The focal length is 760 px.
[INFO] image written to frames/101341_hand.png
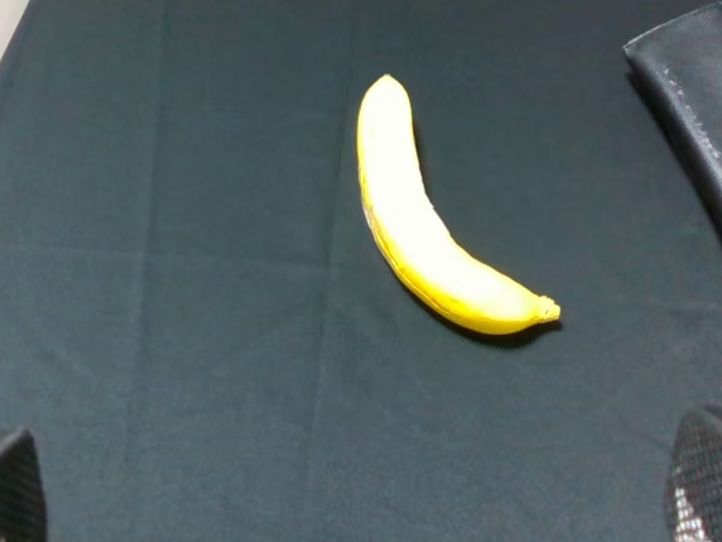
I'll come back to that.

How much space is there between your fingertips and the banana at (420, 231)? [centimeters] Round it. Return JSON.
{"estimate_cm": 27}

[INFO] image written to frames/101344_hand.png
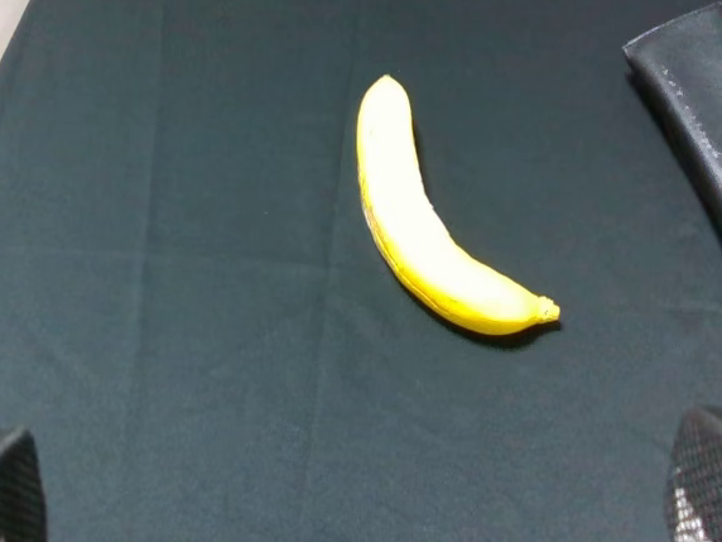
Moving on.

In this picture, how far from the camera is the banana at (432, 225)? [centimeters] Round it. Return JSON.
{"estimate_cm": 39}

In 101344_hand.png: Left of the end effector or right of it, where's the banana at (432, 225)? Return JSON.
{"estimate": "right"}

